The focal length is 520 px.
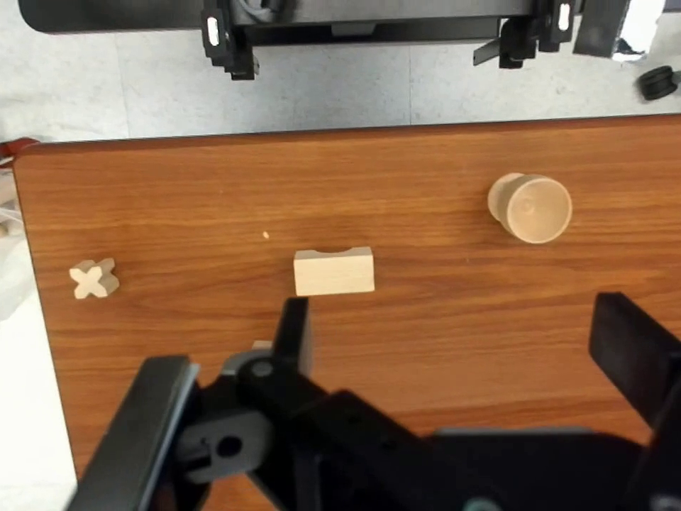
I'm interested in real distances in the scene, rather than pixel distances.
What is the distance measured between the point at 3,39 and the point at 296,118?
59.2 centimetres

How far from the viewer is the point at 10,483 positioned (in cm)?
132.3

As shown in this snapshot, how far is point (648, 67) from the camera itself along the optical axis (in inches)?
41.76

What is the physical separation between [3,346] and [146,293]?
102.5 cm

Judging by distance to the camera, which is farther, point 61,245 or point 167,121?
point 167,121

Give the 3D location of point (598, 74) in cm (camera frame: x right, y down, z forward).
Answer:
(54.3, -38.1, 107.3)

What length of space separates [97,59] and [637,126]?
104.0 centimetres

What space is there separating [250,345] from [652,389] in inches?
13.75

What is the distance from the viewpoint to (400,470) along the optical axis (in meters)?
0.080

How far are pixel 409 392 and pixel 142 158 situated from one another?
288 mm

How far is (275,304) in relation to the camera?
43.0 centimetres

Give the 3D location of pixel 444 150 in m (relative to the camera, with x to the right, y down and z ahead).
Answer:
(0.080, -0.081, 0.396)

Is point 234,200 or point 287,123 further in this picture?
point 287,123

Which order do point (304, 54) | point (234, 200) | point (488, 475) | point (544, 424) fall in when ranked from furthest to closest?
point (304, 54) → point (544, 424) → point (234, 200) → point (488, 475)

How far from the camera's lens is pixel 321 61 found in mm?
1079

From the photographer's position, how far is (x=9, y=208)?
2.994ft

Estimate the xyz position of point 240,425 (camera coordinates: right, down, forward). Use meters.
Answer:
(-0.021, 0.036, 0.111)

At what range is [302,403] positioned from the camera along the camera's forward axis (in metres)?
0.104

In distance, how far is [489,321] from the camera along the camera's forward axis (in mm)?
432

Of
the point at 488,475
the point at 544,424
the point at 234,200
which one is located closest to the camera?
the point at 488,475

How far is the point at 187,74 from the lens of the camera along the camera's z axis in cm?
108.7

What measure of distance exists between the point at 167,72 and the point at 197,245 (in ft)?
2.626

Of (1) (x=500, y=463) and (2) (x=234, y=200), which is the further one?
(2) (x=234, y=200)
